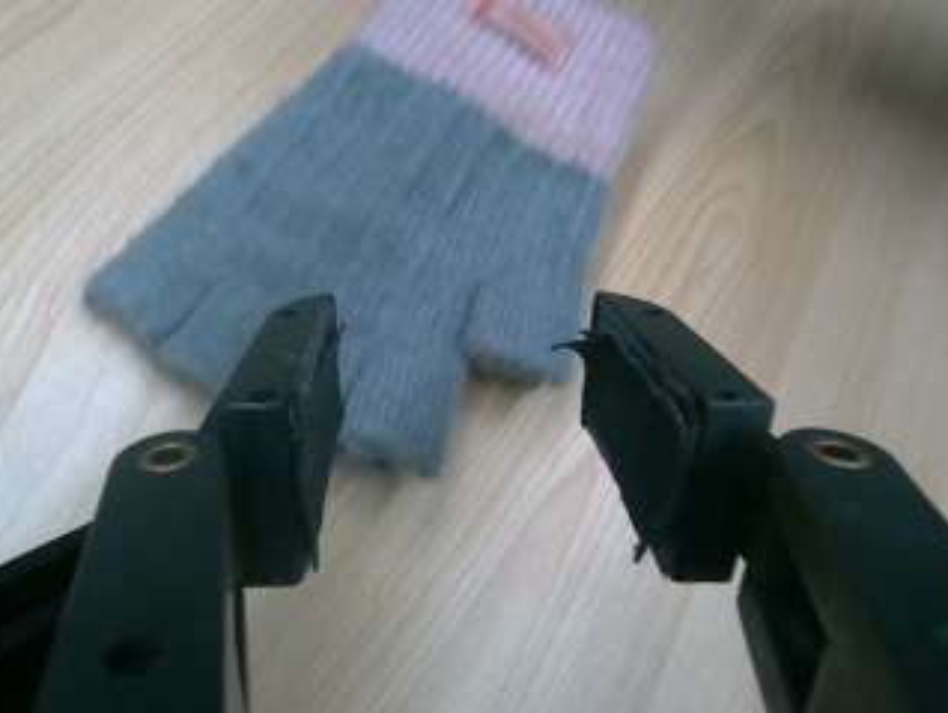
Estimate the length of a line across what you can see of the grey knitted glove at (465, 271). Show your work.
Real size ≈ 11.4 cm
Endpoints: (297, 93), (565, 377)
Size in pixels = √((565 − 297)² + (377 − 93)²) = 390 px
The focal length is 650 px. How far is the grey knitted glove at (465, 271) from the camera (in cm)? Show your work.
Depth = focal length × real size / size in pixels = 650 × 11.4 / 390 = 19.0 cm
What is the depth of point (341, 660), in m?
0.146
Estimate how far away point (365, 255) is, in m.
0.176
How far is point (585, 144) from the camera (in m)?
0.179
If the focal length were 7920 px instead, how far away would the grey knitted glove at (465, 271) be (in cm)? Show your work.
Depth = focal length × real size / size in pixels = 7920 × 11.4 / 390 = 231.5 cm
